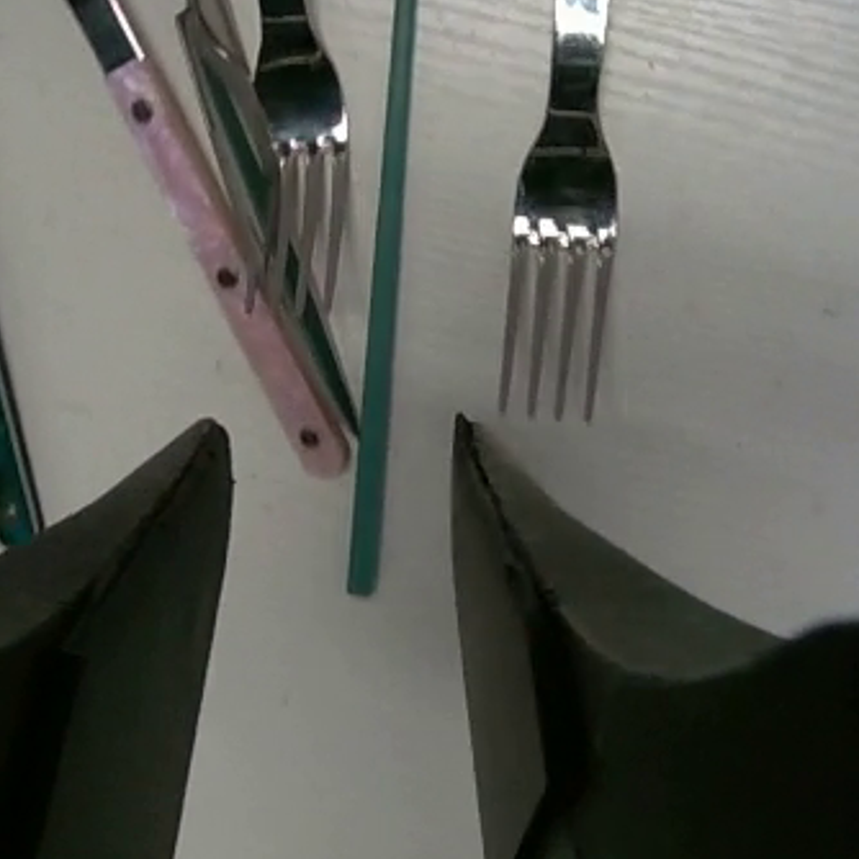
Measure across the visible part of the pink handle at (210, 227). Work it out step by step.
Real size ≈ 11.5 cm
Edge pixels: (128, 66), (337, 473)
Apparent size = √((337 − 128)² + (473 − 66)²) = 458 px
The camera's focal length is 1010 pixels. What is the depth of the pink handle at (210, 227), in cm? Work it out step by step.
Distance = focal length × real size ÷ apparent size = 1010 × 11.5 ÷ 458 = 25.4 cm
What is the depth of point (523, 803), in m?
0.074
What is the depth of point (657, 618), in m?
0.079
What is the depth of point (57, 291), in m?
0.274
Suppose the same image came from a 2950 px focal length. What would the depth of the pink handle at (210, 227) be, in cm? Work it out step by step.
Distance = focal length × real size ÷ apparent size = 2950 × 11.5 ÷ 458 = 74.1 cm
